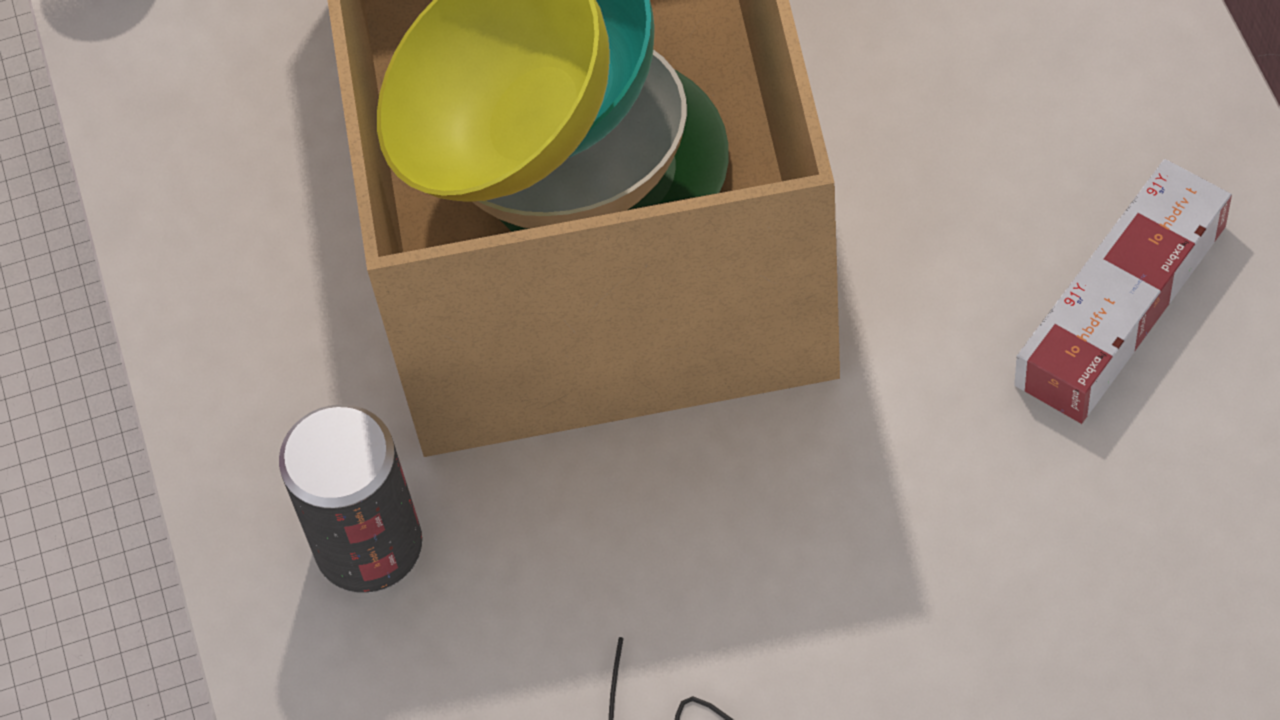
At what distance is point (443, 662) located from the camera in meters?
1.68

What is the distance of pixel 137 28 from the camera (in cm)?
192.7

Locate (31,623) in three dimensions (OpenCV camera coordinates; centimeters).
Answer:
(-55.6, 24.1, 260.8)

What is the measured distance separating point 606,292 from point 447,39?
20.7 centimetres

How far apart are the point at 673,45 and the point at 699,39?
0.058ft

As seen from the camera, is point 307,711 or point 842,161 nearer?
point 307,711

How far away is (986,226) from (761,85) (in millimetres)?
173

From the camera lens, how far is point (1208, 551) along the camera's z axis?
5.503ft

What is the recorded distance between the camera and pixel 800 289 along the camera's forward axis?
1.65 meters

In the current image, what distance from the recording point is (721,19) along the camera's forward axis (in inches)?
74.43

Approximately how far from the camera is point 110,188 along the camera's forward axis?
1864 millimetres

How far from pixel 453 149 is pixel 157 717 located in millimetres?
1011

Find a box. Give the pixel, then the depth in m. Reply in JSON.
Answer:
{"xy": [1122, 291], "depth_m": 1.723}

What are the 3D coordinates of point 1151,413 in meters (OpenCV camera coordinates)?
(0.309, 0.032, 1.725)

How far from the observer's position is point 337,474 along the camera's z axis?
5.273ft

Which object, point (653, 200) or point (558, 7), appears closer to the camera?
point (558, 7)

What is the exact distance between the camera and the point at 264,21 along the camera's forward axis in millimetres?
1922
